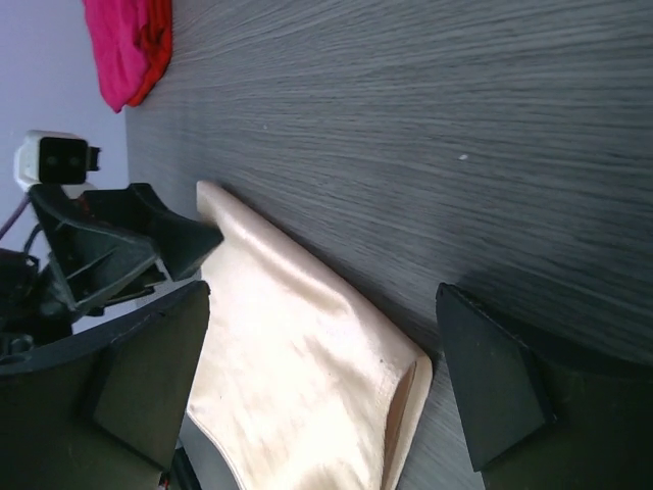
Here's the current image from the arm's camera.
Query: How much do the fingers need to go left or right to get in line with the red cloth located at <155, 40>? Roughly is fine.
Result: left by 175 mm
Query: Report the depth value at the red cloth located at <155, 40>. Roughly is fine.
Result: around 405 mm
